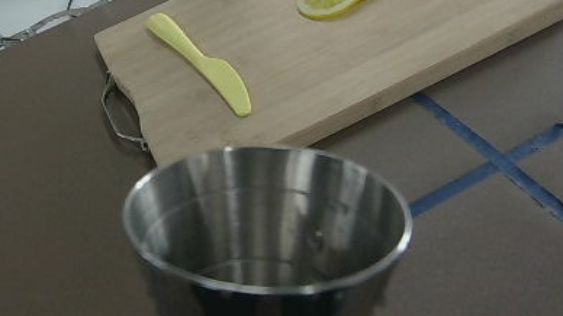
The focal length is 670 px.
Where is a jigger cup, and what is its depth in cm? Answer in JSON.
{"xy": [269, 245], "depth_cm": 19.8}
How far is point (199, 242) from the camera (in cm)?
19.6
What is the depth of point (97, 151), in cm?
52.7
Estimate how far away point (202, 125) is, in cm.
49.2
